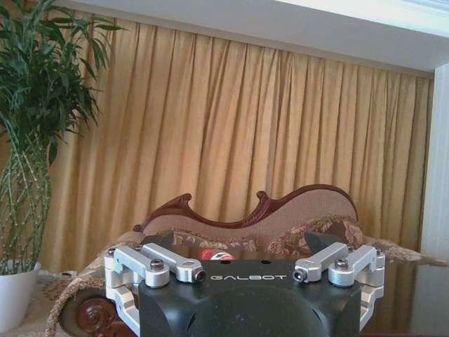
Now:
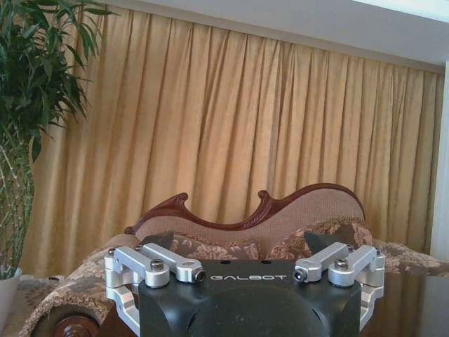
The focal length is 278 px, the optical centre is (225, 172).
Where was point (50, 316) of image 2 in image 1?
[76, 298]
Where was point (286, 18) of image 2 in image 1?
[282, 30]
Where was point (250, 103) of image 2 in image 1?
[250, 109]
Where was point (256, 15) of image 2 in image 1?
[254, 28]
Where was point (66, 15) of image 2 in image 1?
[80, 31]
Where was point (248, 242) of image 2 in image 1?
[247, 239]
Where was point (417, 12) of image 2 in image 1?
[403, 25]
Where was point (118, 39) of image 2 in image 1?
[125, 50]
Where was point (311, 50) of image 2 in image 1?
[307, 57]
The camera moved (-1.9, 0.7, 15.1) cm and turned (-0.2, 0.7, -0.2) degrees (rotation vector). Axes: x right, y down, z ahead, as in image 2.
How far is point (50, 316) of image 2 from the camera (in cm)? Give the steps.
In image 1: (76, 298)
Lens distortion: small
Without the rotation = (76, 298) rotated by (0.2, -0.7, 0.2) degrees = (71, 297)
Shift in x = 71 - 50 = 21 px
Pixels from centre = 71 - 225 = -154 px
Depth = (focal length * move right - pixels from centre * move ahead) / shift = (278 * (-1.9) - (-154) * 15.1) / 21 = (-528.2 - (-2325.4)) / 21 = 1797.2 / 21 = 85.6 cm
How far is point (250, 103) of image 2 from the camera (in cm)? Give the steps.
In image 1: (250, 109)
Lens distortion: small
Without the rotation = (250, 109) rotated by (0.2, -0.7, 0.2) degrees = (247, 108)
Shift in y = 108 - 103 = 5 px, too small to triangulate
Depth: about 248.3 cm
